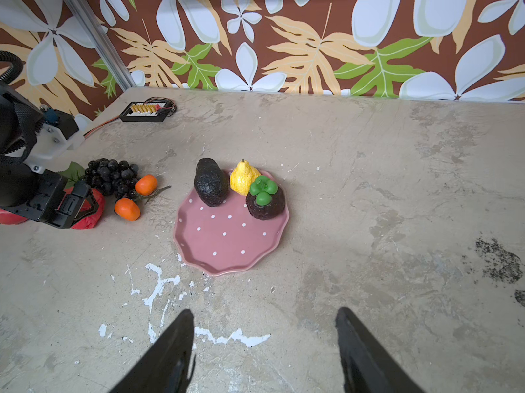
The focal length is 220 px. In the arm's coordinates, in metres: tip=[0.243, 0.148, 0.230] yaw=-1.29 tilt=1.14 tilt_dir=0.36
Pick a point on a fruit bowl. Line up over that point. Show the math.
Fruit bowl: at (228, 238)
Going straight down, the gripper lands at: (293, 360)
Gap right in the image ≈ -0.091 m
Gap up in the image ≈ 0.154 m
Image right, in the arm's axes = (cos(yaw), sin(yaw)) = (cos(-1.29), sin(-1.29)) = (0.277, -0.961)
Image up, in the arm's axes = (-sin(yaw), cos(yaw)) = (0.961, 0.277)
Move = gap right × image right + gap up × image up = -0.091 × (0.277, -0.961) + 0.154 × (0.961, 0.277) = (0.123, 0.130) m
Goal = tip + move = (0.243, 0.148) + (0.123, 0.130) = (0.366, 0.278) m
Length of the move = √(0.123² + 0.130²) = 0.179 m
Lined up before the move (within 0.02 m)? 0.179 ≥ 0.02, so no
